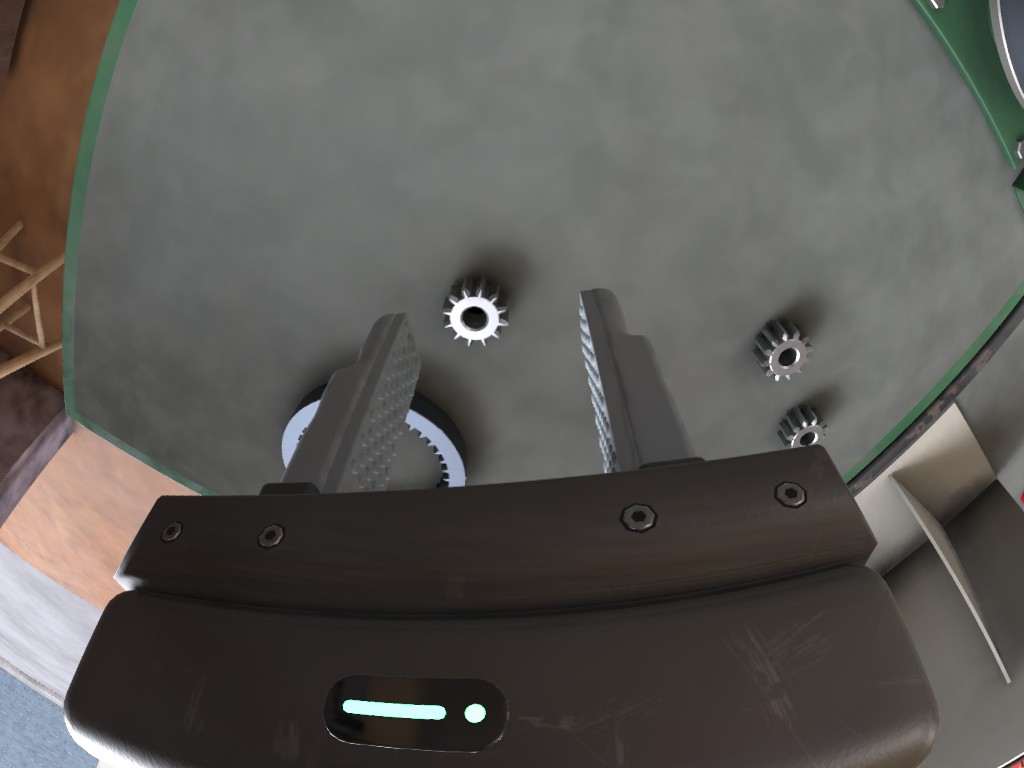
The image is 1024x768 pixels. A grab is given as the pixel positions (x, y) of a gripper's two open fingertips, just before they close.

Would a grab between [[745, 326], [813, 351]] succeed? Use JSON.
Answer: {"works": true}

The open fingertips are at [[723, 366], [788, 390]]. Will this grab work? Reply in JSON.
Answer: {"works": false, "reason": "slips"}

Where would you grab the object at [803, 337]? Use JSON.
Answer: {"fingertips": [[743, 373], [813, 314]]}

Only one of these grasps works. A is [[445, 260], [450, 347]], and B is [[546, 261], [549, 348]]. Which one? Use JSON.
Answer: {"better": "A", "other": "misses"}

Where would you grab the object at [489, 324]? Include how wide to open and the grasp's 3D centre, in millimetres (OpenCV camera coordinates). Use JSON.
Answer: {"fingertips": [[423, 297], [529, 314]], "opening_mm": 56, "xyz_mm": [-18, -41, 258]}

